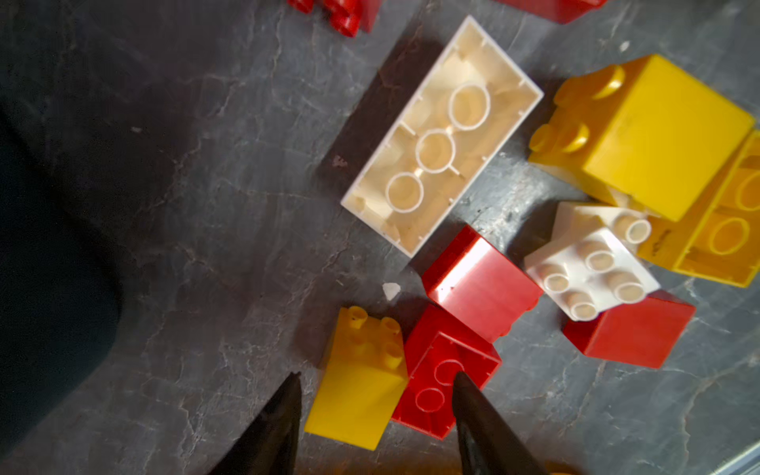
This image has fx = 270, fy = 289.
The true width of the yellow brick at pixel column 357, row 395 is 3.3 centimeters.
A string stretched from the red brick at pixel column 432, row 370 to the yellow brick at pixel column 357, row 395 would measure 3.4 centimeters.
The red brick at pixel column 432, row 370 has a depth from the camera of 11.7 centimeters.
